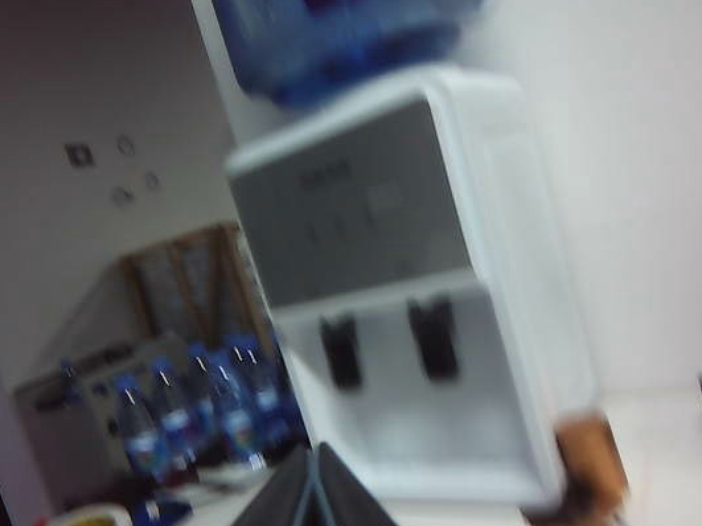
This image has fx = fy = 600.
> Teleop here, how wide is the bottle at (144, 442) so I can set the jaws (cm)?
5.6 cm
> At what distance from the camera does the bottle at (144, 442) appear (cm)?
92.3 cm
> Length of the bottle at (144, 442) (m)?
0.171 m
